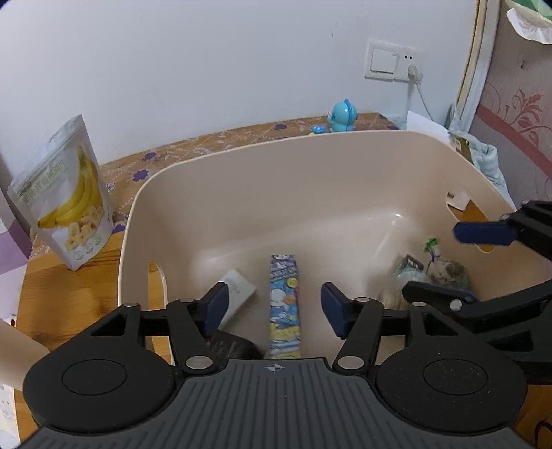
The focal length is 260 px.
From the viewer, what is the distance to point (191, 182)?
7.92 inches

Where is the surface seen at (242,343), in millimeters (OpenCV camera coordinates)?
(-25, 89, 179)

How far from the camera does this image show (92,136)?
0.36 metres

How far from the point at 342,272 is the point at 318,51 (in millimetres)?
399

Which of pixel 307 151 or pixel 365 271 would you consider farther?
pixel 365 271

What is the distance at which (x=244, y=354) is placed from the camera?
17.7cm

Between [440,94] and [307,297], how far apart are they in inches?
27.25

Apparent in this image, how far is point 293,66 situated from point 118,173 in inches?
14.50

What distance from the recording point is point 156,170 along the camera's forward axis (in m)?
0.38

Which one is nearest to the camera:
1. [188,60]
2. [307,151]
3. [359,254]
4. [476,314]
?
[476,314]

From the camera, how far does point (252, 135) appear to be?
44.4cm

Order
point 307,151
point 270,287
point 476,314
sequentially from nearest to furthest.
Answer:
point 476,314 < point 307,151 < point 270,287

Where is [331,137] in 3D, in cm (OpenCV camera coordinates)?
(5.0, -7.8, 21.5)

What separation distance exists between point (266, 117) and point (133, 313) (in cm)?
46.0

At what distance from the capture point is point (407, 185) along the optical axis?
272 mm

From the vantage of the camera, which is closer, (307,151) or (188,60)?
(307,151)

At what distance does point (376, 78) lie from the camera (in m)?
0.47

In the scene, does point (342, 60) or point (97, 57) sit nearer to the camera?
point (97, 57)

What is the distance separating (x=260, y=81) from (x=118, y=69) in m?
0.25

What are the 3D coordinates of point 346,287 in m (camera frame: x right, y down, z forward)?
(0.071, 0.062, 0.244)

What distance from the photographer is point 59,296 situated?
0.749 feet

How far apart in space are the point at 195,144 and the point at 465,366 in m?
0.47

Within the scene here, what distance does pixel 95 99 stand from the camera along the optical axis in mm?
320
